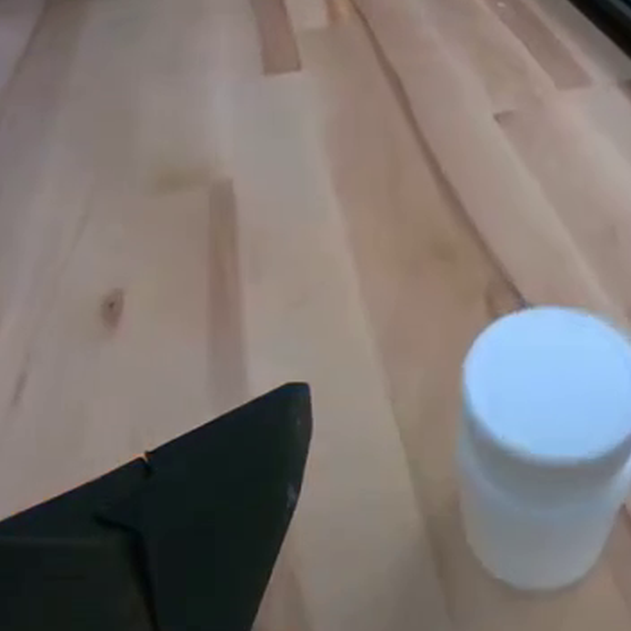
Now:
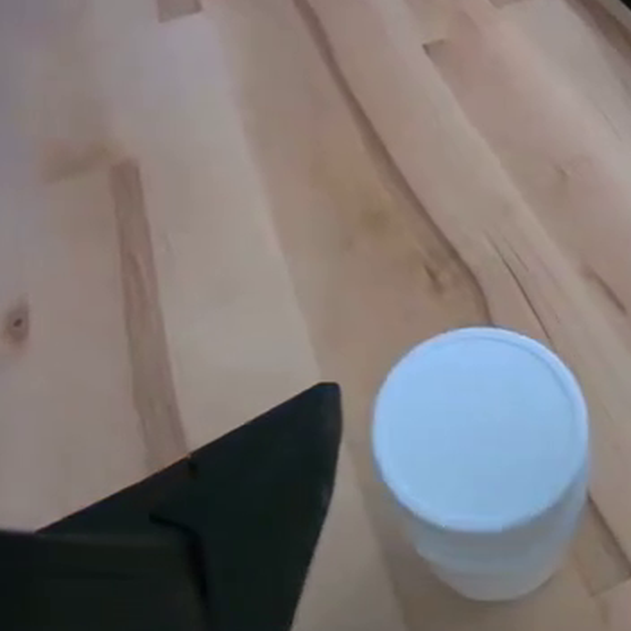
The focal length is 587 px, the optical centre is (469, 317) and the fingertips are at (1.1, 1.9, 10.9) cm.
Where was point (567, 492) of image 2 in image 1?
[621, 448]
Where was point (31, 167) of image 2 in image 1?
[140, 180]
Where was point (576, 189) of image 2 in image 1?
[625, 246]
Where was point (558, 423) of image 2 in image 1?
[623, 385]
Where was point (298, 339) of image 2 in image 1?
[364, 346]
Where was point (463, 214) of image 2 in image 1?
[521, 255]
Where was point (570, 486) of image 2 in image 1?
[624, 444]
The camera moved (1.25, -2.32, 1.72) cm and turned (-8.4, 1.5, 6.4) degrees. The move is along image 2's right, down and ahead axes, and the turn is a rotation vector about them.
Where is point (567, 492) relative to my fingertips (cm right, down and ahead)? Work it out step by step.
Same point in image 1: (621, 448)
Lens distortion: small
Without the rotation = (621, 448) rotated by (8.4, -1.5, -6.4) degrees = (610, 343)
Disparity in y = 343 - 492 = -149 px
Pixels from centre = 343 - 317 = 26 px
Depth = (focal length * move down - pixels from centre * move ahead) / disparity = (587 * (-2.32) - 26 * 1.72) / (-149) = (-1361.84 - 44.72) / (-149) = -1406.56 / (-149) = 9.4 cm
Right of the camera = (x - centre x) * depth / focal length = (567 - 469) * 9.4 / 587 = 1.6 cm
Down from the camera = (y - centre y) * depth / focal length = (492 - 317) * 9.4 / 587 = 2.8 cm
From the fingertips = (right, down, depth) - fingertips = (1.6, 2.8, 9.4) - (1.1, 1.9, 10.9) = (0.5, 0.9, -1.5) cm
If I closed now, would that point be between the fingertips? yes
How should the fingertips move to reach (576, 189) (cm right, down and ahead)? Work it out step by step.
Same point in image 1: (625, 246)
Lens distortion: small
Without the rotation = (625, 246) rotated by (8.4, -1.5, -6.4) degrees = (599, 141)
Disparity in y = 141 - 189 = -48 px
Pixels from centre = 141 - 317 = -176 px
Depth = (focal length * move down - pixels from centre * move ahead) / disparity = (587 * (-2.32) - (-176) * 1.72) / (-48) = (-1361.84 - (-302.72)) / (-48) = -1059.12 / (-48) = 22.1 cm
Right of the camera = (x - centre x) * depth / focal length = (576 - 469) * 22.1 / 587 = 4.0 cm
Down from the camera = (y - centre y) * depth / focal length = (189 - 317) * 22.1 / 587 = -4.8 cm
From the fingertips = (right, down, depth) - fingertips = (4.0, -4.8, 22.1) - (1.1, 1.9, 10.9) = (2.9, -6.7, 11.2) cm
If I closed now, would that point be between the fingertips? no
